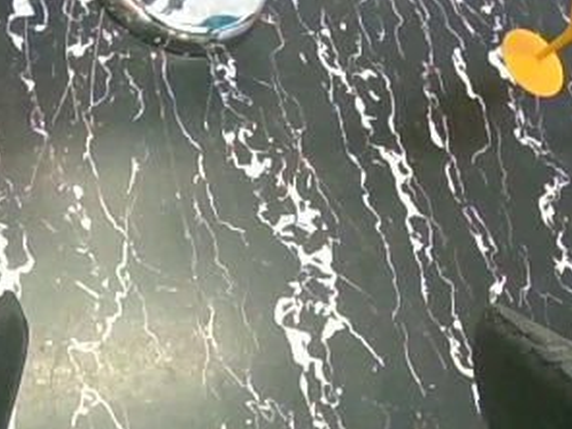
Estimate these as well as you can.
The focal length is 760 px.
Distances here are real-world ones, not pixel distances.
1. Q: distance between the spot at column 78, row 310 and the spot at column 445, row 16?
45.0cm.
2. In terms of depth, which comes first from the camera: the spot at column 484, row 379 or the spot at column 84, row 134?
The spot at column 484, row 379.
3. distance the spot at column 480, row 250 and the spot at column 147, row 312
28.9cm.
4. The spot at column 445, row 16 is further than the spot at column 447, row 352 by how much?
14.1cm.
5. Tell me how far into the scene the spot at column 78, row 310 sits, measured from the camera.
46.3cm.
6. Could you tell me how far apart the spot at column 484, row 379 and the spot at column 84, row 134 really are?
41.2cm.
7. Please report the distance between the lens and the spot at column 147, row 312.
48.3cm.
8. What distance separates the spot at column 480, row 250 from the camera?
62.9cm.
